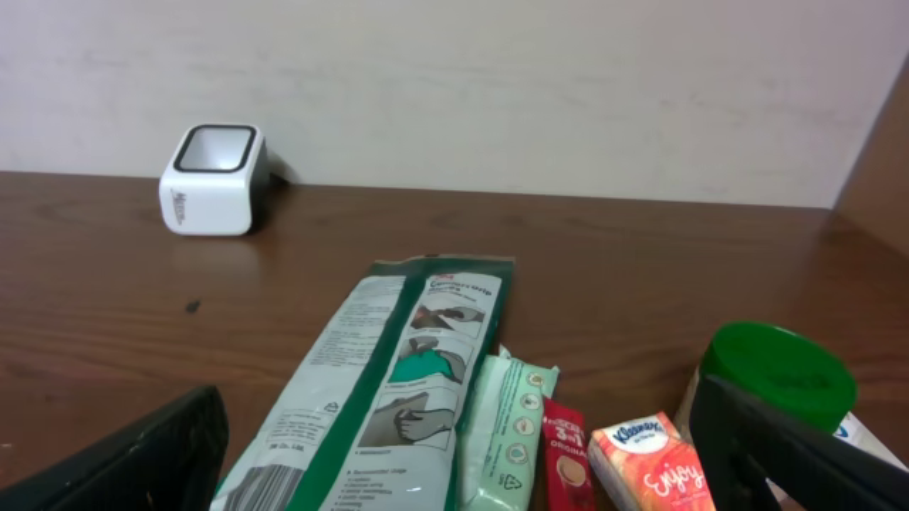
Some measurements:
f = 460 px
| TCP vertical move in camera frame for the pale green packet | Down. |
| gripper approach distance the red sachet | 148 mm. |
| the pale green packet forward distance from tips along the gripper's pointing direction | 118 mm. |
